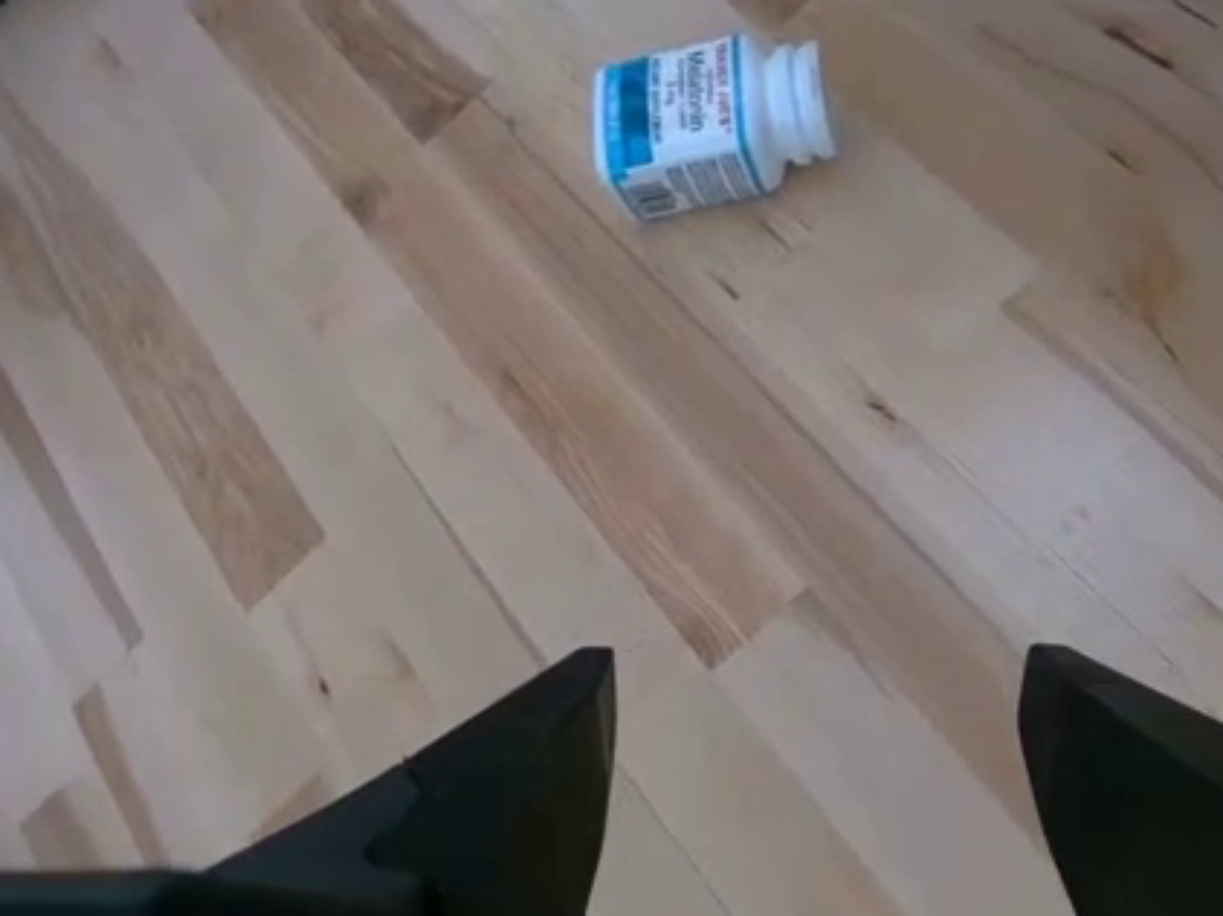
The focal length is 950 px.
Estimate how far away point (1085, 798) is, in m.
0.09
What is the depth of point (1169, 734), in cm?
8.1
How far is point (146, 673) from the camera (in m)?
0.39
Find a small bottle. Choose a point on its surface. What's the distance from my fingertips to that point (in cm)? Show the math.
Where the fingertips would meet: at (832, 693), depth ≈ 10.9 cm
Small bottle: at (708, 111), depth ≈ 32.5 cm
Forward = object depth - fingertip depth = 32.5 - 10.9 = 21.6 cm
Right of the fingertips ≈ -2.2 cm
Down from the fingertips ≈ -16.4 cm
Total distance = √(forward² + right² + down²) = √(21.6² + (-2.2)² + (-16.4)²) = 27.2 cm
